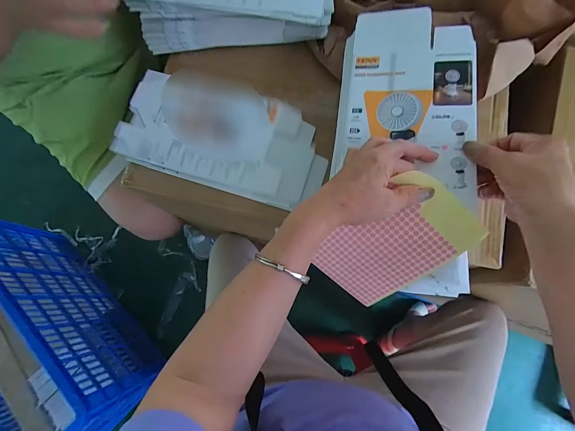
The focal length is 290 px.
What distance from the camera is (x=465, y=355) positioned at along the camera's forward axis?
18.39 inches

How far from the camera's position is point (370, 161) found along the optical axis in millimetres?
278

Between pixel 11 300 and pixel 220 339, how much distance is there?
0.742 metres

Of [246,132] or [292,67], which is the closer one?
[246,132]

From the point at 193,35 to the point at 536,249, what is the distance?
54.1 cm

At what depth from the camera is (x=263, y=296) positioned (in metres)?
0.263

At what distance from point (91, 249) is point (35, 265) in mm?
262

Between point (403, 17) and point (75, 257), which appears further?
point (75, 257)

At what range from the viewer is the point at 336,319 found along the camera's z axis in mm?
1068

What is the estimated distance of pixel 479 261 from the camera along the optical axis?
38.6 cm

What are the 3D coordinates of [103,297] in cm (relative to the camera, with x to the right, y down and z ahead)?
(-65.1, 29.0, 103.3)

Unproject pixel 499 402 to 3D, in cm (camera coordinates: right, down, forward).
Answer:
(68.6, 60.6, 94.2)

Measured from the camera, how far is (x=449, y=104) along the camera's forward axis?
34.4cm

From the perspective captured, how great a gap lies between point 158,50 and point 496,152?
0.524m

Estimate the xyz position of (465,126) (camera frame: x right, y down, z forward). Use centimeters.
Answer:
(20.1, -10.0, 32.9)

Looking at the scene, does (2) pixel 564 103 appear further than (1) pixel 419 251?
Yes

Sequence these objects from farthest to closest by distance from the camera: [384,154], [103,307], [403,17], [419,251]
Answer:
[103,307], [403,17], [419,251], [384,154]

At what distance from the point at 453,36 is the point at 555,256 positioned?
0.946ft

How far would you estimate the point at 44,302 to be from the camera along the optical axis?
0.769 meters

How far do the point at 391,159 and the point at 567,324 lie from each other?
199mm

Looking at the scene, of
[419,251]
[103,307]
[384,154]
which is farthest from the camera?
[103,307]

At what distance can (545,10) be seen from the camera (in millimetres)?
379

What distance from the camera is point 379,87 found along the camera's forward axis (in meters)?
0.372
